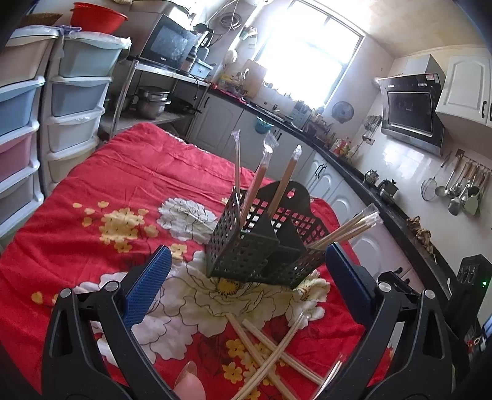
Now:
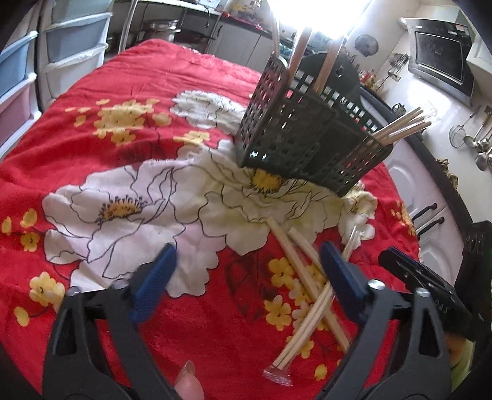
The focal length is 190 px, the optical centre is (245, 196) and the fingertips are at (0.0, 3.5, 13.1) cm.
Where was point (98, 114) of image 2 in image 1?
[102, 220]
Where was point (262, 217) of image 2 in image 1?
[223, 312]
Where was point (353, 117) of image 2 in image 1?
[304, 225]
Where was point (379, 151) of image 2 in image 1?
[322, 255]
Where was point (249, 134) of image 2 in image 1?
[215, 253]
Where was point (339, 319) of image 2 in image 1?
[282, 379]
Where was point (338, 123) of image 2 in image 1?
[281, 246]
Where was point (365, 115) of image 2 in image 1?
[315, 222]
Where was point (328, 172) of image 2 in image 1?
[278, 275]
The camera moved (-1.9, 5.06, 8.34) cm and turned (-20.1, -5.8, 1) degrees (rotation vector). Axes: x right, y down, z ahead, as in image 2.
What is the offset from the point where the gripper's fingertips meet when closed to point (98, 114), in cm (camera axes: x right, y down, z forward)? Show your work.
Match in image 1: (102, 220)
Lens distortion: too large to triangulate
Depth ≈ 15.4 cm
Right of the camera ≈ -16.8 cm
Down from the camera ≈ -9.4 cm
Offset = (right, down, depth) − fingertips = (-16.8, -9.4, 15.4) − (0.0, 3.5, 13.1) = (-16.8, -12.9, 2.3) cm
Between the fingers? no
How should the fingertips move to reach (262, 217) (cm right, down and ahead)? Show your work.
Match in image 1: (223, 312)
Lens distortion: too large to triangulate
Depth ≈ 17.4 cm
Right of the camera = (x − centre x) × depth / focal length = (262 − 245) × 17.4 / 190 = 1.6 cm
Down from the camera = (y − centre y) × depth / focal length = (217 − 196) × 17.4 / 190 = 1.9 cm
Offset = (right, down, depth) − fingertips = (1.6, 1.9, 17.4) − (0.0, 3.5, 13.1) = (1.6, -1.6, 4.3) cm
Between the fingers? no
